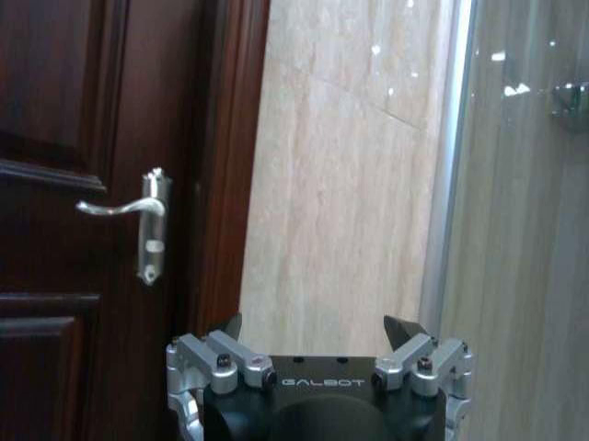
The image puts the spot at x=437, y=20 at a depth of 0.719 m.
The image puts the spot at x=324, y=220 at a depth of 0.574 m.
The image puts the spot at x=118, y=55 at a depth of 0.463 m.
The image puts the spot at x=16, y=236 at a depth of 0.416 m.
The image puts the spot at x=371, y=22 at a depth of 0.608 m.
The image puts the spot at x=71, y=272 at a depth of 0.451 m.
